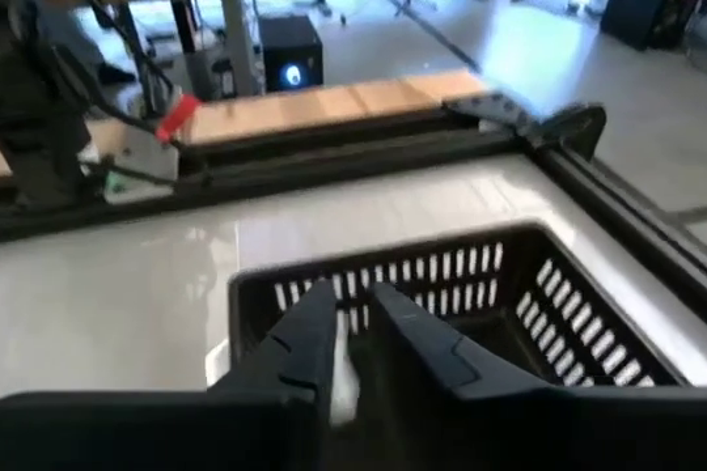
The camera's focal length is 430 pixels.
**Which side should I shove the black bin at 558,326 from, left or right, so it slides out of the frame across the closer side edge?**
left

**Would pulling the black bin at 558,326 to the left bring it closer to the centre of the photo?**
yes

